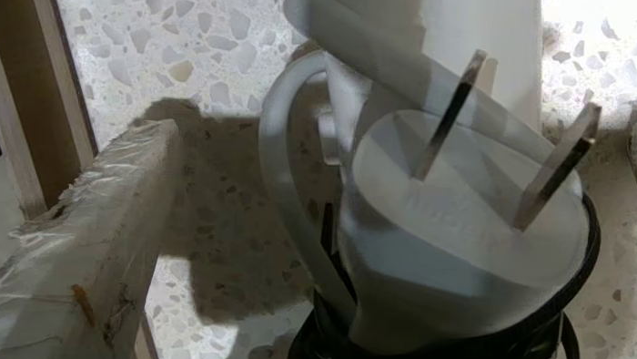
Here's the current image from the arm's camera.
The surface at (217, 224) appears at a camera distance of 6 inches.
The camera depth at the surface at (226, 189) is 6 inches.
The distance of the surface at (143, 110) from the surface at (328, 155) is about 2 inches.
Given the surface at (24, 50) and the surface at (328, 155), the farther one from the lens is the surface at (24, 50).
The surface at (178, 345) lies at roughly 6 inches from the camera.
The estimated depth of the surface at (193, 122) from the camera is 6 inches.
